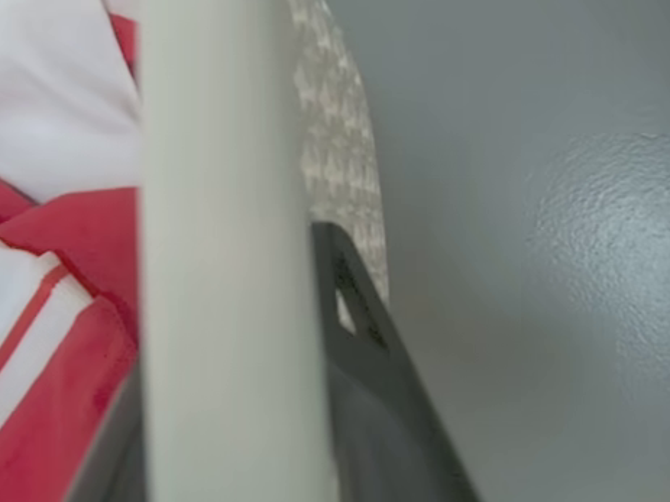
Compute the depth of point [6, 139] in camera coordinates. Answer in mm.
175 mm

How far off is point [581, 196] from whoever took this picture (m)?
0.195 m

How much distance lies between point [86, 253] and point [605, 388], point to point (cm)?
13.6 cm

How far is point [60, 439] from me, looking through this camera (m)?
0.161 m

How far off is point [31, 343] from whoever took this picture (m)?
0.157 m

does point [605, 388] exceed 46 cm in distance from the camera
no

